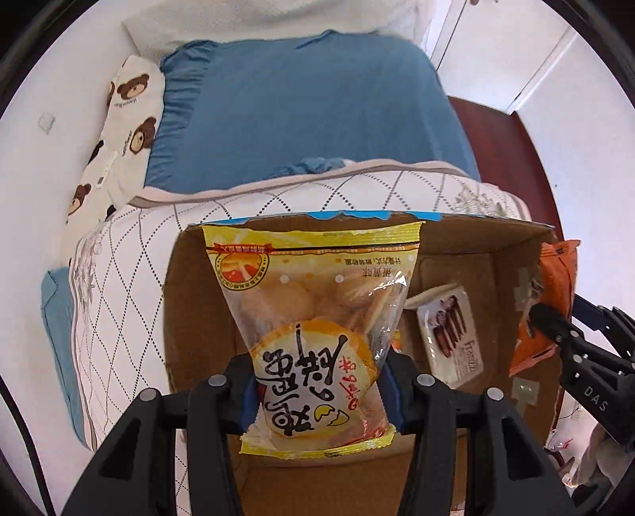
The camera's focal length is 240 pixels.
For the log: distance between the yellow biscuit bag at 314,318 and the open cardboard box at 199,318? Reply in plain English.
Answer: Close to 11.5 cm.
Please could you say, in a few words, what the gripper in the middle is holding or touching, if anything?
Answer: A yellow and clear snack bag
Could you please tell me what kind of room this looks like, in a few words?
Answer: A bedroom
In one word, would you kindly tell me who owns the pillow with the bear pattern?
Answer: Unknown
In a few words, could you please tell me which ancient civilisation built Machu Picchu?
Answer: The Inca civilisation
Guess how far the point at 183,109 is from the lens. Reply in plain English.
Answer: 72.8 cm.
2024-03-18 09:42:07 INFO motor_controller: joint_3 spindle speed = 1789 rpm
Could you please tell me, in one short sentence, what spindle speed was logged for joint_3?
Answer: The logged spindle speed for joint_3 was 1789 rpm.
